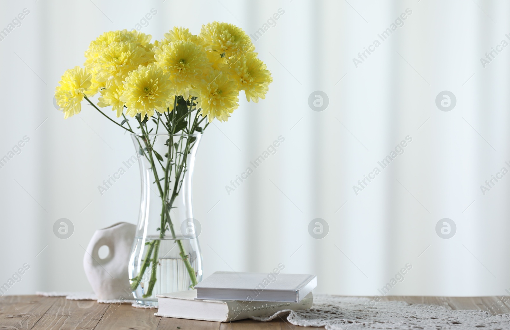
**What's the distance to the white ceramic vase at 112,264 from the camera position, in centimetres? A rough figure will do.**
Somewhere near 113 centimetres.

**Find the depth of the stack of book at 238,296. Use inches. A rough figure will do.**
The camera is 39 inches from the stack of book at 238,296.

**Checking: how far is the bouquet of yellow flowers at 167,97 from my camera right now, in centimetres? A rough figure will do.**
I'd say 99 centimetres.

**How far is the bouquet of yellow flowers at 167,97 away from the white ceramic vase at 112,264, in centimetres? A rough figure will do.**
roughly 31 centimetres

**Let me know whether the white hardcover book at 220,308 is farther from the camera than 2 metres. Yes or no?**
No.

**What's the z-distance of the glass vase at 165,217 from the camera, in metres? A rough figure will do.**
It's about 1.06 metres away.

